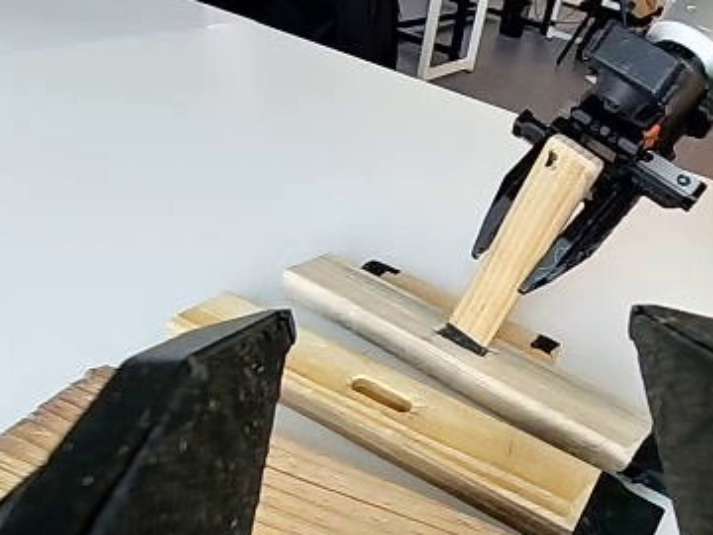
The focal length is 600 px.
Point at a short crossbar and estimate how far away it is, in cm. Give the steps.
Location: (519, 238)
Endpoints: (466, 335), (579, 146)
Size in the image = sqrt((579 - 466)**2 + (335 - 146)**2) = 220 px
Real size ~ 10.5 cm
Distance from the camera = focal length * real size / size in the image = 600 * 10.5 / 220 = 28.6 cm
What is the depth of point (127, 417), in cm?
6.3
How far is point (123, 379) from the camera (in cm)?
6.9
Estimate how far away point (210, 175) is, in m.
0.438
